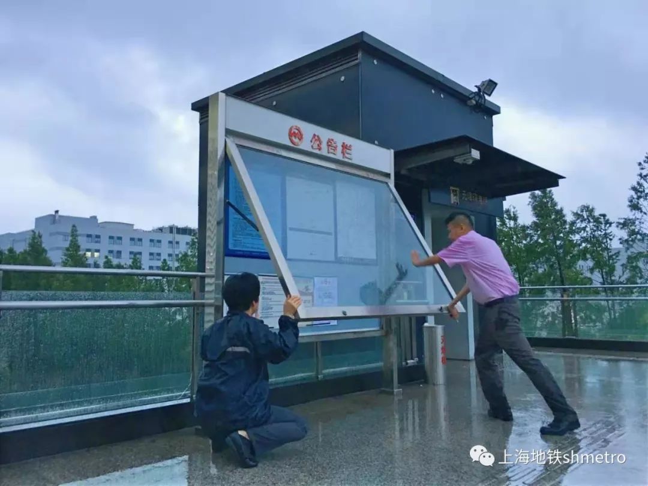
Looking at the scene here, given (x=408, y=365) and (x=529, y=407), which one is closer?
(x=529, y=407)

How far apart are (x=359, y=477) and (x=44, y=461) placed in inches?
77.5

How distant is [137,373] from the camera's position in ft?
13.0

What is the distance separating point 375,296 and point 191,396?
1776mm

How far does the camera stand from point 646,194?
16.7 meters

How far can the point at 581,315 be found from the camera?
10.1 m

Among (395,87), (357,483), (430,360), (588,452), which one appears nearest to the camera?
(357,483)

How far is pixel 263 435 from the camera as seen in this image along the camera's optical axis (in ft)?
10.3

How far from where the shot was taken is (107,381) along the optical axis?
3.79 meters

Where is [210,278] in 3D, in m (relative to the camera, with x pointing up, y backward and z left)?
(-0.28, -4.08, 0.89)

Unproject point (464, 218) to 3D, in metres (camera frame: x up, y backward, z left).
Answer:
(0.21, -4.57, -1.24)

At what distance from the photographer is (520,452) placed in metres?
3.49

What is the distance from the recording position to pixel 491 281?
425 cm

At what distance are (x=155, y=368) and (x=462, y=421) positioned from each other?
2.54 meters

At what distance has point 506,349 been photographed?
13.4 ft

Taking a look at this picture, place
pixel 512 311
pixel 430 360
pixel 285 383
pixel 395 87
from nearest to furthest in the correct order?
pixel 512 311 → pixel 285 383 → pixel 430 360 → pixel 395 87

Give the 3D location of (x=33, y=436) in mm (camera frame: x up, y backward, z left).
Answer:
(-1226, -3301, 1842)

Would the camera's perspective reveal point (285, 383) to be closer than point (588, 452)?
No

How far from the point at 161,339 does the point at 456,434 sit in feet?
7.84

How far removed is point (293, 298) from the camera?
3416 mm

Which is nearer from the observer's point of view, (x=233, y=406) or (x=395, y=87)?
(x=233, y=406)

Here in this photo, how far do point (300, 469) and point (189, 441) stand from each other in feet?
3.33

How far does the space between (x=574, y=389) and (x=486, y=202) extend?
11.1 feet
